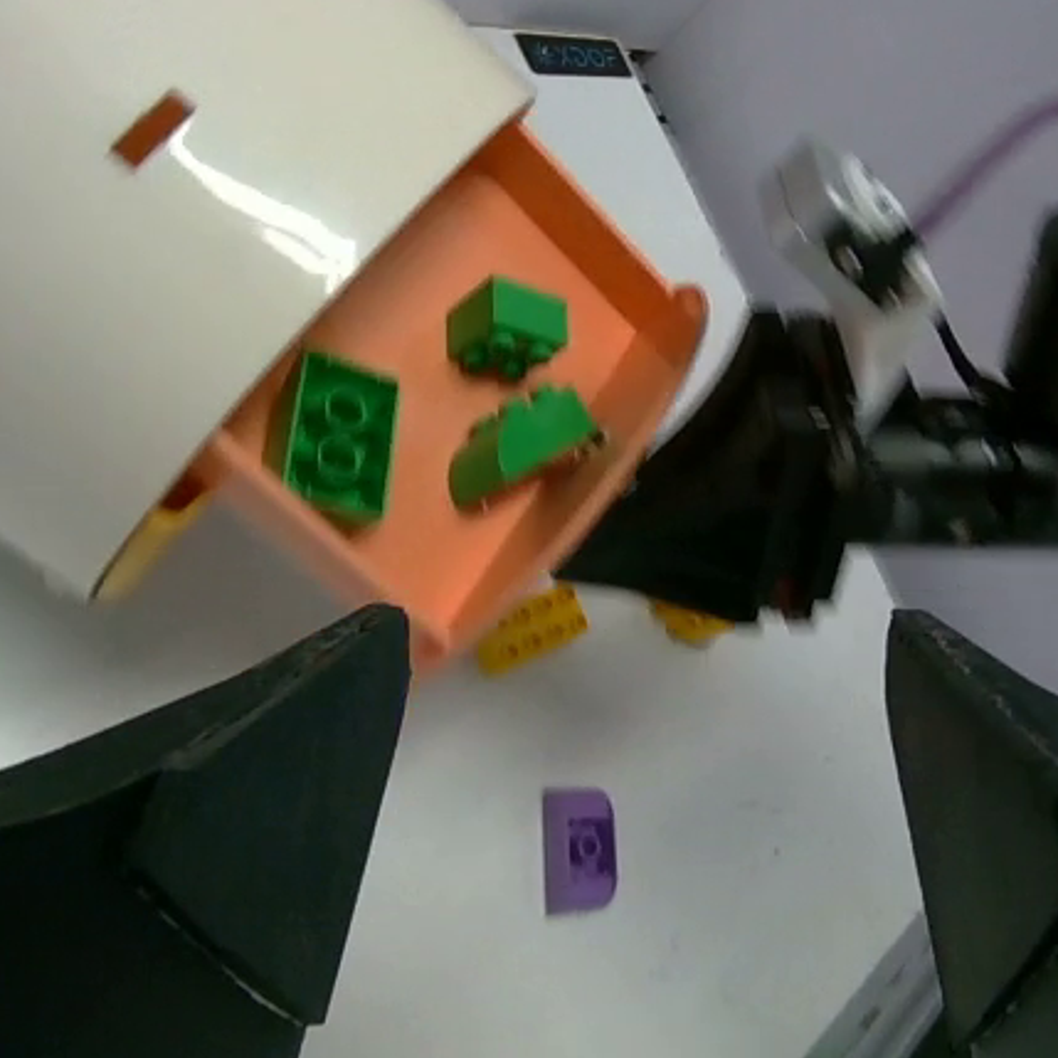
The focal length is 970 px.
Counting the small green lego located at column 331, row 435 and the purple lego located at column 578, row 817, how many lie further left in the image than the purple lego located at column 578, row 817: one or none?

one

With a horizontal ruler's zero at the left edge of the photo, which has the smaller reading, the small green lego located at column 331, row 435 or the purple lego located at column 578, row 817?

the small green lego

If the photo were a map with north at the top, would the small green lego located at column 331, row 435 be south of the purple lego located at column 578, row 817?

no

